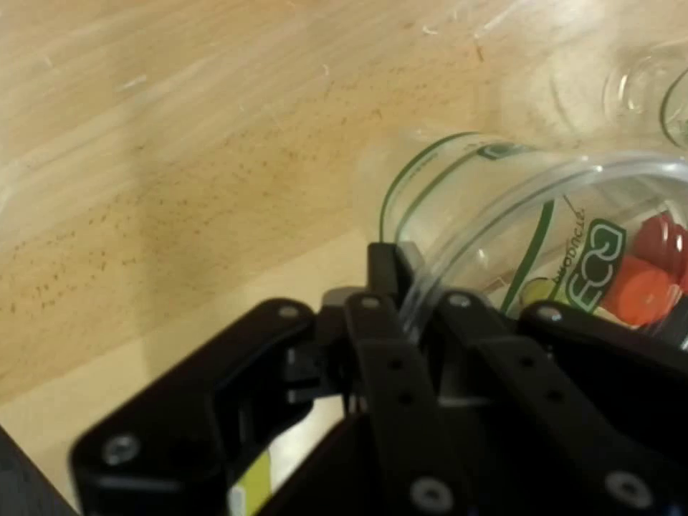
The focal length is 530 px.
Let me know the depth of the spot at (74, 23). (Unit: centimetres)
~26.4 cm
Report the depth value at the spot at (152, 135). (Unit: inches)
~11.2 in
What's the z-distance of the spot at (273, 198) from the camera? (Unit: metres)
~0.303 m
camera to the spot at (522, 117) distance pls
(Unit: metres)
~0.313 m
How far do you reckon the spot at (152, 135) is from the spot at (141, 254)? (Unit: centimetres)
~6.9 cm
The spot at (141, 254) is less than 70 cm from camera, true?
yes
